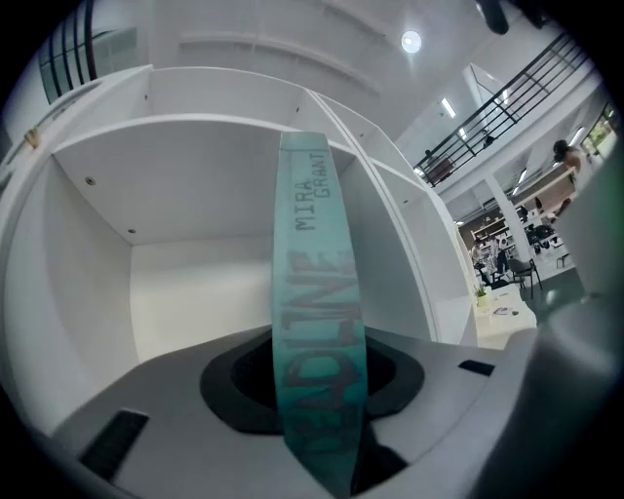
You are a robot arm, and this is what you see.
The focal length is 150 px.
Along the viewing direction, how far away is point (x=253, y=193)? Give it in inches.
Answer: Point (x=253, y=193) sits about 8.3 in away.
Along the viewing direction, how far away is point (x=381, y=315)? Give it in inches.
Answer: I'd say 6.8 in.
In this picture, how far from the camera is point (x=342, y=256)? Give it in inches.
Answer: Approximately 2.8 in.
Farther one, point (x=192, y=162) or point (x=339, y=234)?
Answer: My answer is point (x=192, y=162).
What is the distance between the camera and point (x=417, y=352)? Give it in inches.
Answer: Depth: 1.8 in.
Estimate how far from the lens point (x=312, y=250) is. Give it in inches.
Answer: 2.8 in or so.
